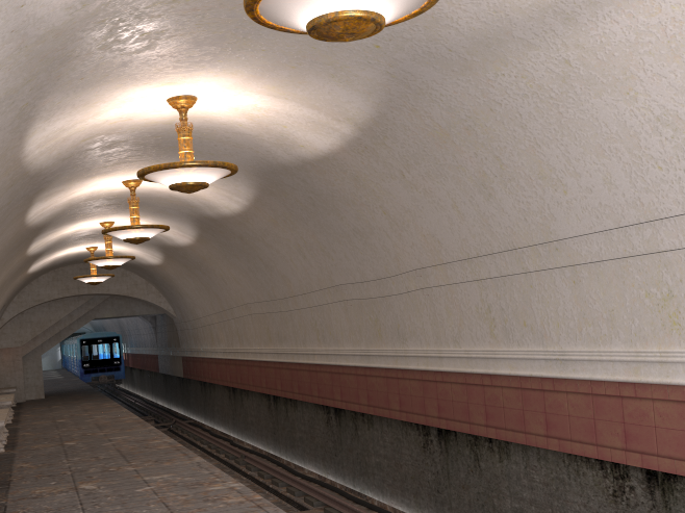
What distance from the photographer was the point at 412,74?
7647 millimetres

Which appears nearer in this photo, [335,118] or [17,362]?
[335,118]

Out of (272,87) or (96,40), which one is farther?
(272,87)

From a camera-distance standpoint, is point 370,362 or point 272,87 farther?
point 370,362

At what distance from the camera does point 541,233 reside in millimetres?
8056

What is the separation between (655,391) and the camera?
7.03 metres

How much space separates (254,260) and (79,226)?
13.0 feet

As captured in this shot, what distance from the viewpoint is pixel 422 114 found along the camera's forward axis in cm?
824

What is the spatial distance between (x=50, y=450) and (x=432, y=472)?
6560 millimetres

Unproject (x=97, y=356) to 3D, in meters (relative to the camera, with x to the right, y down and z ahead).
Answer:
(-12.03, 4.91, 45.04)

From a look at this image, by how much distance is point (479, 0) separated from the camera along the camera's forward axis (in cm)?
622

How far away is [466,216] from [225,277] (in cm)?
1110

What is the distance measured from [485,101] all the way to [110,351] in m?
40.3

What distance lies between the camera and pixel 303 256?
46.5 feet

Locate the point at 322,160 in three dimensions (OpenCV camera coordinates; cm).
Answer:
(-23, -109, 1061)

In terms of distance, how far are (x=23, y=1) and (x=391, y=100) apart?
392 cm

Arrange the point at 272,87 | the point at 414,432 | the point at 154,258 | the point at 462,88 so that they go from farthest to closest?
1. the point at 154,258
2. the point at 414,432
3. the point at 272,87
4. the point at 462,88

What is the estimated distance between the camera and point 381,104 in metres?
8.48

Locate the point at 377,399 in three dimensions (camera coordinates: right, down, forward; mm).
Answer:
(483, 1977, 12721)

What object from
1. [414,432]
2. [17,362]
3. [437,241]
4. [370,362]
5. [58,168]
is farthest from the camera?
[17,362]

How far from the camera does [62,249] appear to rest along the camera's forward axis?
21.7m

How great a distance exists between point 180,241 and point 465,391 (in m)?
10.7

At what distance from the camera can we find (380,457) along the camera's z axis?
13.0 meters
